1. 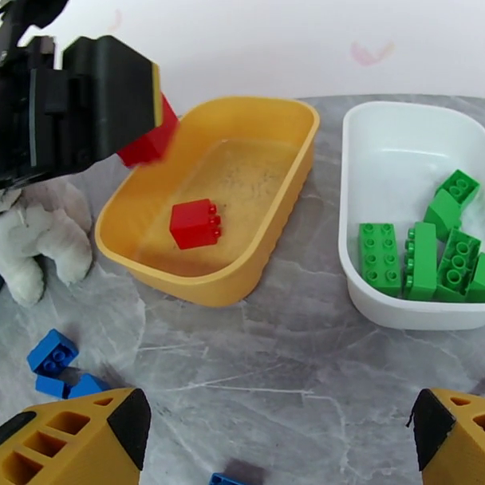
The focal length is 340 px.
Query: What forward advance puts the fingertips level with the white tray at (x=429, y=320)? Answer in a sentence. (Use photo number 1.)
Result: The fingertips would come level with the white tray at (x=429, y=320) after a forward move of 10.6 centimeters.
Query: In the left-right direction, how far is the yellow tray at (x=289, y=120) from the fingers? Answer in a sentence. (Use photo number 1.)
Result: The horizontal offset in the image from the tool tip to the yellow tray at (x=289, y=120) is 1.1 centimeters to the right.
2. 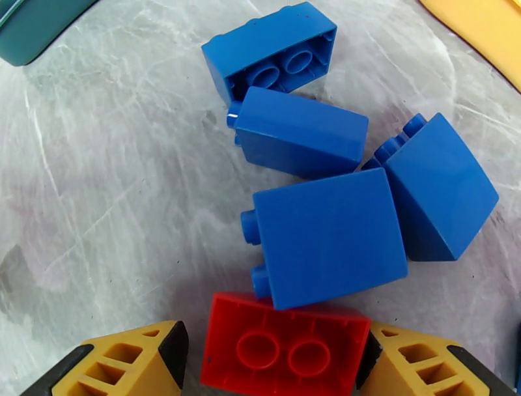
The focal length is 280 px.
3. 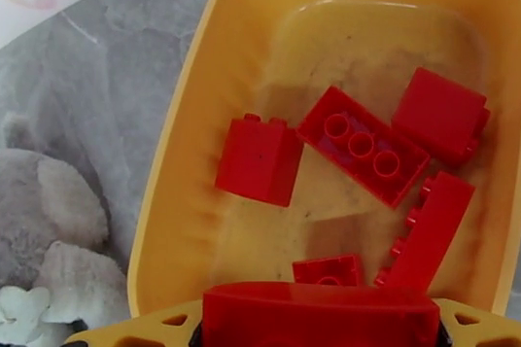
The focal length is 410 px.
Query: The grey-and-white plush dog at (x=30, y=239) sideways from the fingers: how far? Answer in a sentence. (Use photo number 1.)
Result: The arm's lateral step to align the jaws with the grey-and-white plush dog at (x=30, y=239) is 24.6 centimeters to the left.
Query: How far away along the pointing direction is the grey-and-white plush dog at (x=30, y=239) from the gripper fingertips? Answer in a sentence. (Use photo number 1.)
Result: The grey-and-white plush dog at (x=30, y=239) lies ahead of the gripper tips, along the gripper axis, by 17.7 centimeters.
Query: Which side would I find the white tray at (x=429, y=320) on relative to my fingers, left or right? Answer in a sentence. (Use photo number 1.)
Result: Compared with the jaws, the white tray at (x=429, y=320) is off to the right.
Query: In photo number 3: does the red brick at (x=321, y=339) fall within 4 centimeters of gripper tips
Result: Yes
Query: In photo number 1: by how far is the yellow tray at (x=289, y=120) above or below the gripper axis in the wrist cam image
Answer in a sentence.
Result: In the gripper's frame, the yellow tray at (x=289, y=120) sits relative to its pointing line, up or down, at 4.3 centimeters up.
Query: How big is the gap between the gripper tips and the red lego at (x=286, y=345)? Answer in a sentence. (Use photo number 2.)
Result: The gap between the jaw tips and the red lego at (x=286, y=345) is about 2.2 centimeters.
